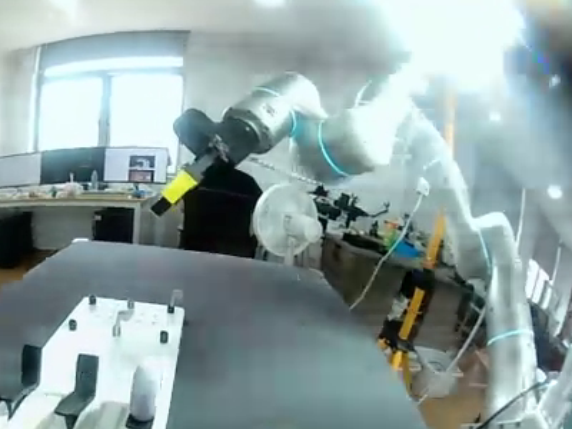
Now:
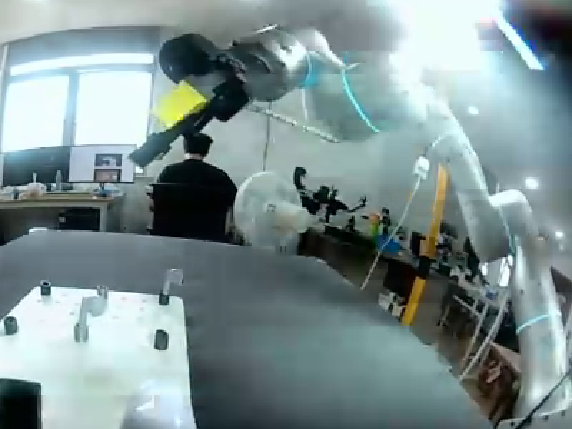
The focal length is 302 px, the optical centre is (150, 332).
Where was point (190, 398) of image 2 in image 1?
[175, 367]
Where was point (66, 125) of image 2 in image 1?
[101, 125]
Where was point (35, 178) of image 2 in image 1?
[72, 177]
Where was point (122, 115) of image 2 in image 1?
[154, 117]
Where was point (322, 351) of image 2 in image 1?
[277, 349]
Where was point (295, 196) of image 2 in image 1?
[310, 207]
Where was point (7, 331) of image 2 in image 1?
[70, 328]
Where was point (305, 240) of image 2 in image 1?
[324, 246]
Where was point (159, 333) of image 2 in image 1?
[162, 333]
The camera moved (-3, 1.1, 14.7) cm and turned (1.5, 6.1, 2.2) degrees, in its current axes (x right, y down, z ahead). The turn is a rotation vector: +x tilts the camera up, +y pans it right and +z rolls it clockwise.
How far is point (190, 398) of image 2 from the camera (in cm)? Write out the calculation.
In image 1: (175, 367)
Lens distortion: small
Without the rotation = (175, 367) rotated by (-1.5, -6.1, -2.2) degrees = (144, 375)
Shift in x = 144 - 190 = -46 px
Pixels from centre = 144 - 150 = -6 px
Depth = (focal length * move right - pixels from centre * move ahead) / shift = (302 * (-3) - (-6) * 14.7) / (-46) = (-906 - (-88.2)) / (-46) = -817.8 / (-46) = 17.8 cm
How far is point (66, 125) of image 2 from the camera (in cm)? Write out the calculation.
In image 1: (101, 125)
Lens distortion: too large to triangulate
Estimated depth ≈ 231.6 cm
